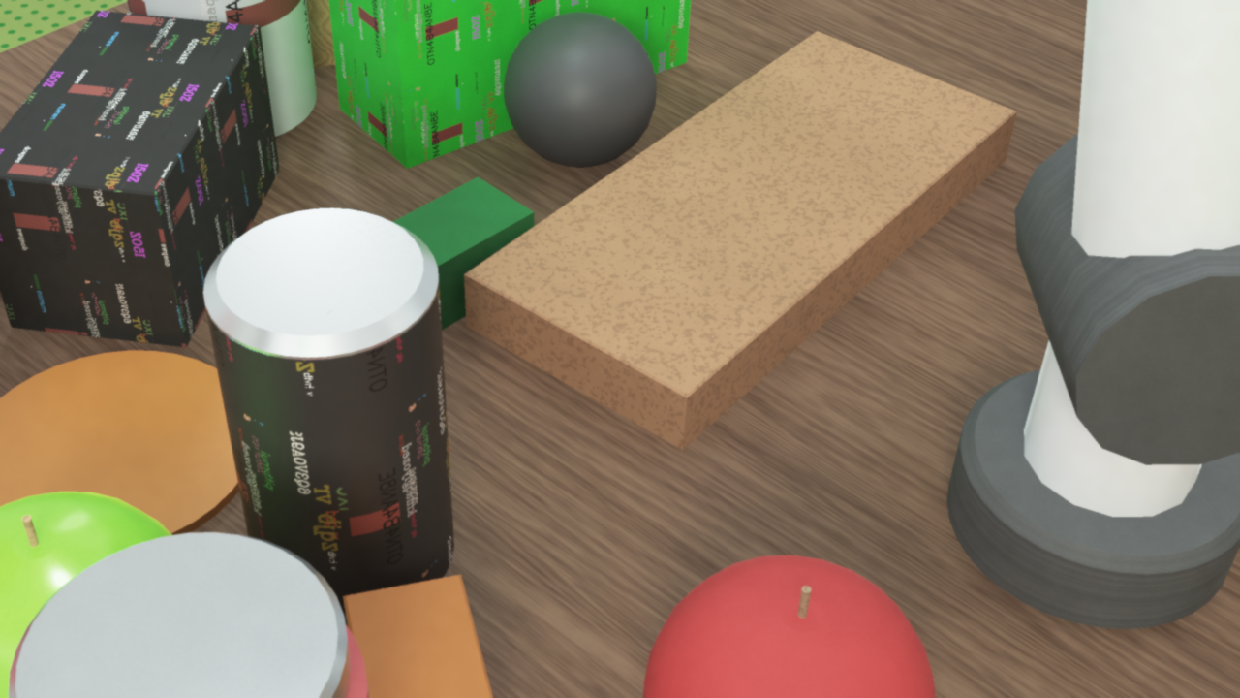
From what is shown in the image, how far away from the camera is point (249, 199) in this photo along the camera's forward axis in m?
0.655

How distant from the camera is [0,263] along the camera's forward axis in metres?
0.586

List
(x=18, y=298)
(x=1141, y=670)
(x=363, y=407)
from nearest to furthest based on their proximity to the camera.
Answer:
(x=363, y=407), (x=1141, y=670), (x=18, y=298)

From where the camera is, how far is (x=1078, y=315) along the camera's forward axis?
1.474 ft

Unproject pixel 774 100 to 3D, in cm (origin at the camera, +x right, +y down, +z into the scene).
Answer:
(6.8, -11.0, 69.6)

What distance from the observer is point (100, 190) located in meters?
0.556

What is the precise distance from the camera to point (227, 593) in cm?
37.2

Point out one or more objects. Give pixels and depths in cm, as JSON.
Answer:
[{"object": "box", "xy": [737, 234], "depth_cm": 62.2}, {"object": "can", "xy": [337, 395], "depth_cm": 43.4}]

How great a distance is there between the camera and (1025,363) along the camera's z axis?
610mm

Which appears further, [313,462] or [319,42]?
[319,42]

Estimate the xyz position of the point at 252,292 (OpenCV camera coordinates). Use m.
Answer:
(-0.102, -0.016, 0.437)

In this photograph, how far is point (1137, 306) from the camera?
42.9cm

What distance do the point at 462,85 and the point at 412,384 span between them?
10.68 inches

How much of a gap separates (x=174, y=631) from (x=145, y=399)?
22.7 cm

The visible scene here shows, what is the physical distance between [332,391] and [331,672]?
0.325 feet

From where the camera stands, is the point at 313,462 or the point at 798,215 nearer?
the point at 313,462

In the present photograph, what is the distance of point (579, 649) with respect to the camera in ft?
1.640

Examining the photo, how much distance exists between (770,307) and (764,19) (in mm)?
266
